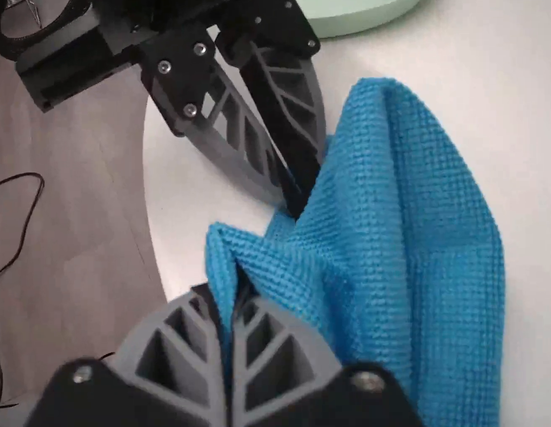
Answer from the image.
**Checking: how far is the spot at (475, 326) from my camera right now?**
0.124 metres.

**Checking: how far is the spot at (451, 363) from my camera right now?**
0.123 metres.

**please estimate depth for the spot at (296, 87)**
0.170 metres.

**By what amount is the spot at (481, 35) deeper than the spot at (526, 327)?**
0.115 metres.

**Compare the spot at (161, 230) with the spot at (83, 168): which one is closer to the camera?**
The spot at (161, 230).

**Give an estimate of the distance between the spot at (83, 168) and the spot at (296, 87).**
1.383 metres.

